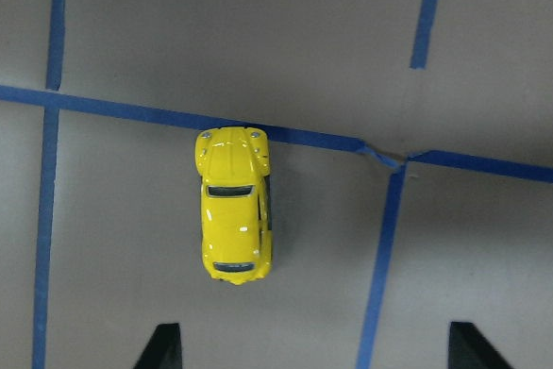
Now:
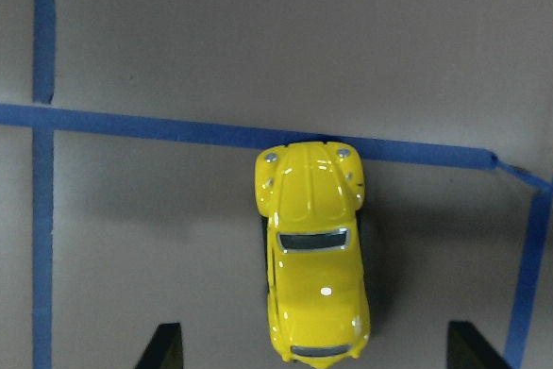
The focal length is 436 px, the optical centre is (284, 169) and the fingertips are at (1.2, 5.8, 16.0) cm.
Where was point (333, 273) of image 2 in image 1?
[241, 213]
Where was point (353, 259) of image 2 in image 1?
[256, 204]
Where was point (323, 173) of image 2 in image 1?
[239, 147]
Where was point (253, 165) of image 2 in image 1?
[195, 140]
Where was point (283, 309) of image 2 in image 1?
[209, 237]
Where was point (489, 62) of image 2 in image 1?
[361, 78]
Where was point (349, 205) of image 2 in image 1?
[256, 169]
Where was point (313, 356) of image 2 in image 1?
[229, 271]
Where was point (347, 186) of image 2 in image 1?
[255, 157]
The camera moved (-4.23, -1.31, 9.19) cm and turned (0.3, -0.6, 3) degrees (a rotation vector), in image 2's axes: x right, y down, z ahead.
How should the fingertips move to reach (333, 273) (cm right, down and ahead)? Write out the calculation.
Match in image 1: (241, 213)
Lens distortion: small
Corrected for the turn = (241, 213) rotated by (-0.3, 0.6, -3) degrees = (248, 217)
Disparity in x = 248 − 333 = -85 px
Pixels from centre = 248 − 284 = -36 px
Depth = (focal length × move right − pixels from centre × move ahead) / disparity = (436 × (-4.23) − (-36) × 9.19) / (-85) = (-1844.28 − (-330.84)) / (-85) = -1513.44 / (-85) = 17.8 cm
Right of the camera = (x − centre x) × depth / focal length = (333 − 284) × 17.8 / 436 = 2.0 cm
Down from the camera = (y − centre y) × depth / focal length = (273 − 169) × 17.8 / 436 = 4.2 cm
Offset = (right, down, depth) − fingertips = (2.0, 4.2, 17.8) − (1.2, 5.8, 16.0) = (0.8, -1.6, 1.8) cm
Between the fingers? no
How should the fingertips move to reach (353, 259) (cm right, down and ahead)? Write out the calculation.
Match in image 1: (256, 204)
Lens distortion: small
Corrected for the turn = (256, 204) rotated by (-0.3, 0.6, -3) degrees = (262, 208)
Disparity in x = 262 − 353 = -91 px
Pixels from centre = 262 − 284 = -22 px
Depth = (focal length × move right − pixels from centre × move ahead) / disparity = (436 × (-4.23) − (-22) × 9.19) / (-91) = (-1844.28 − (-202.18)) / (-91) = -1642.1 / (-91) = 18.0 cm
Right of the camera = (x − centre x) × depth / focal length = (353 − 284) × 18.0 / 436 = 2.8 cm
Down from the camera = (y − centre y) × depth / focal length = (259 − 169) × 18.0 / 436 = 3.7 cm
Offset = (right, down, depth) − fingertips = (2.8, 3.7, 18.0) − (1.2, 5.8, 16.0) = (1.6, -2.1, 2.0) cm
Between the fingers? no
